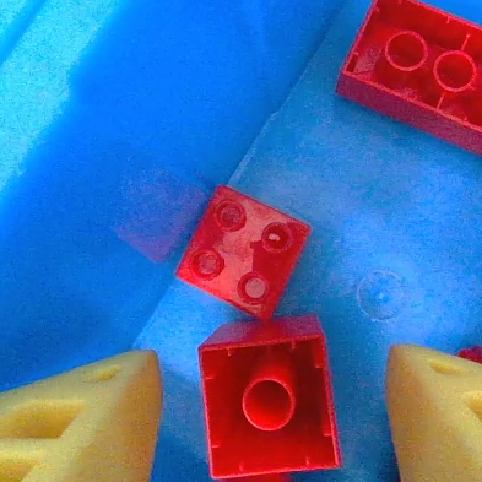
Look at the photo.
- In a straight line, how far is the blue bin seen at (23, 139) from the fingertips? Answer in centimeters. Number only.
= 6.3
